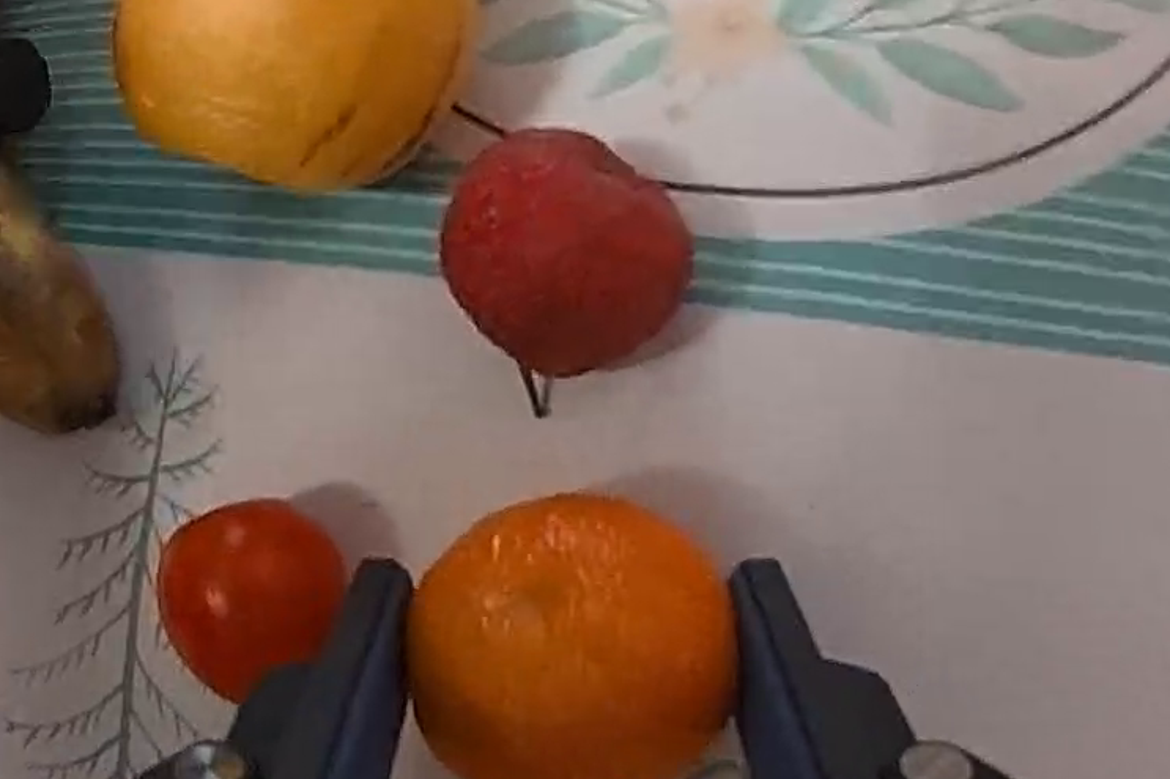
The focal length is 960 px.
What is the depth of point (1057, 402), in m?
0.124
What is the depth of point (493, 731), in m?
0.099
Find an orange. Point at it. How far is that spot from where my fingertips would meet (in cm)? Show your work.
Where the fingertips would meet: pixel (575, 598), depth: about 12.9 cm
Orange: pixel (573, 653), depth: about 9.8 cm
Ahead = object depth - fingertip depth = 9.8 - 12.9 = -3.1 cm
Right of the fingertips: about 0.0 cm
Down from the fingertips: about -0.2 cm
Distance = sqrt(ahead^2 + right^2 + down^2) = sqrt((-3.1)^2 + 0.0^2 + (-0.2)^2) = 3.1 cm
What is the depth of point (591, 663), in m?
0.098
